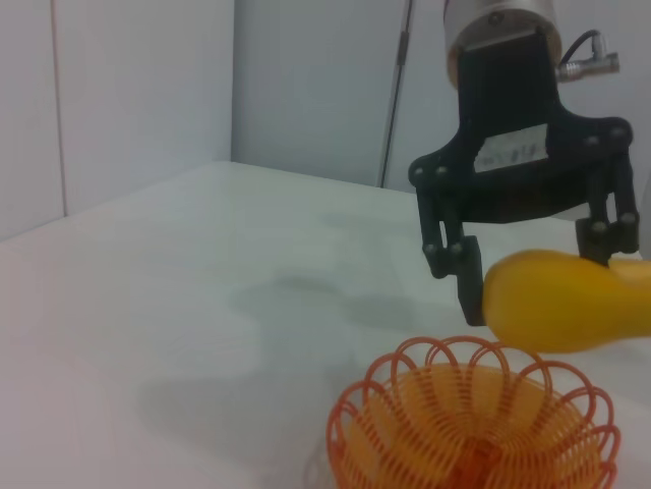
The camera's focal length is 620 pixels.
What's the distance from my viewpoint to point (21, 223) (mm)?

578 mm

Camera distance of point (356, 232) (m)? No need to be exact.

0.67 m

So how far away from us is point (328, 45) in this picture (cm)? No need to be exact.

85 cm

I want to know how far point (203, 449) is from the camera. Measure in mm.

325 mm

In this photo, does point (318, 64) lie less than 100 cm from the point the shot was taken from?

Yes

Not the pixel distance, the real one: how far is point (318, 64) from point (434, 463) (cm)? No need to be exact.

66 cm

